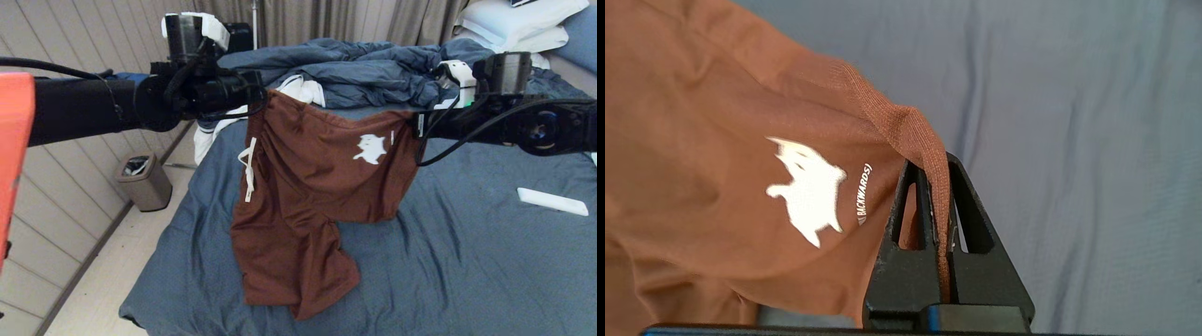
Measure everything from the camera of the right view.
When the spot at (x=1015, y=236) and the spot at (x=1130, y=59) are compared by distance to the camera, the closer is the spot at (x=1015, y=236).
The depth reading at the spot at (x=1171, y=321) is thirty-one centimetres.
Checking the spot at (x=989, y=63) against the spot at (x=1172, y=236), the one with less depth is the spot at (x=1172, y=236).
